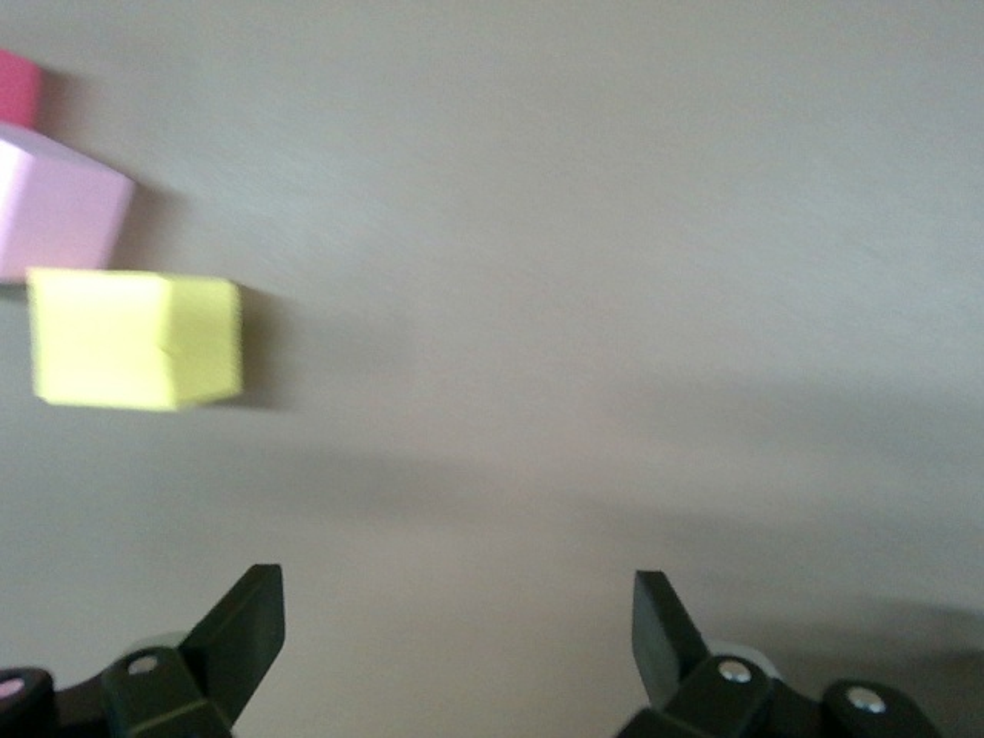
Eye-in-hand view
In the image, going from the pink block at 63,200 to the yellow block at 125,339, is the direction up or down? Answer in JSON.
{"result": "down"}
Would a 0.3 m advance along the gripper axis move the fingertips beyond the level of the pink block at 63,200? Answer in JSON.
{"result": true}
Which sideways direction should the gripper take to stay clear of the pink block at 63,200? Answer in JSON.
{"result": "right"}
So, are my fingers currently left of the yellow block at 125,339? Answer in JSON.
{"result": false}
